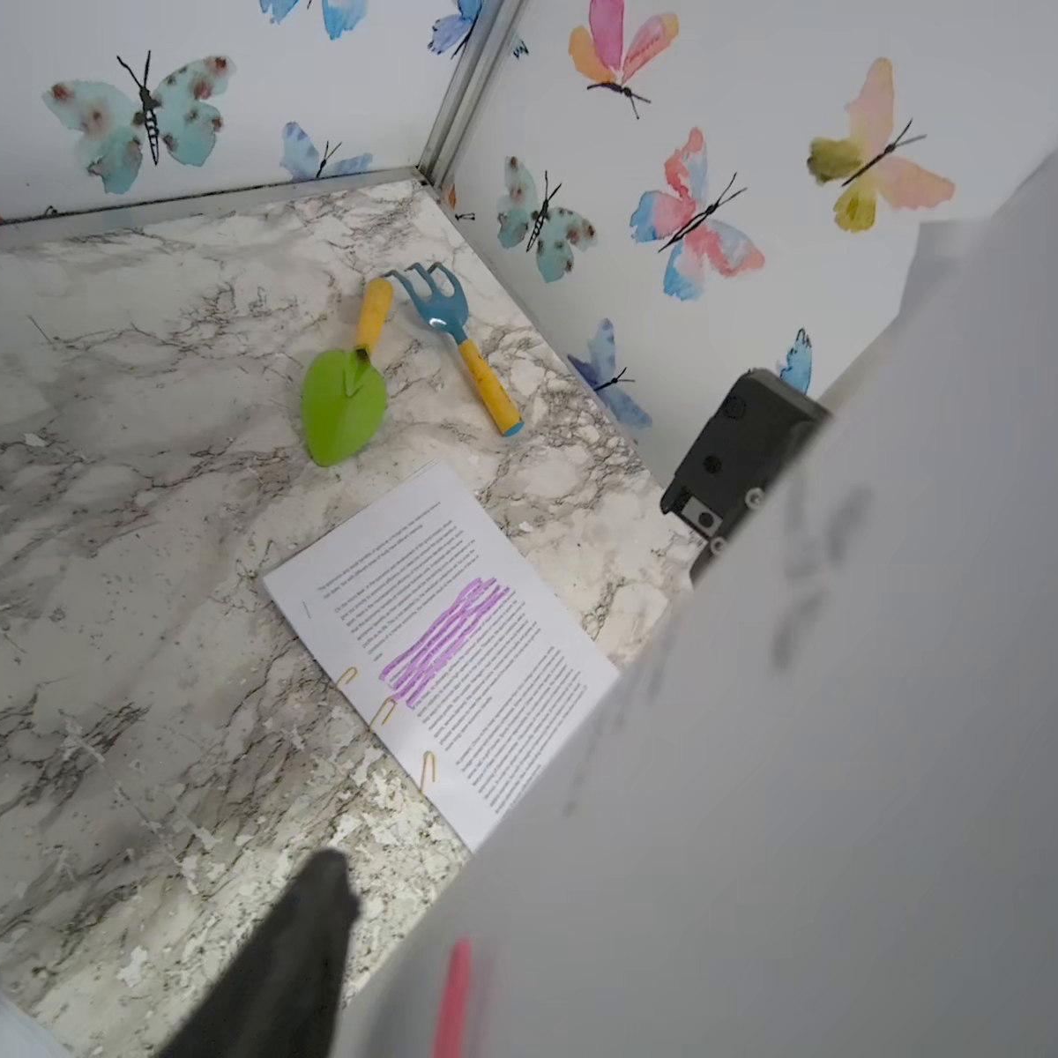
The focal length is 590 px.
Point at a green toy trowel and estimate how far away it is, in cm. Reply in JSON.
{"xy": [345, 398], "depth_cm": 50.6}
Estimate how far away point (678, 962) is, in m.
0.082
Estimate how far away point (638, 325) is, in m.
0.733
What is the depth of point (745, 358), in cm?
67.5
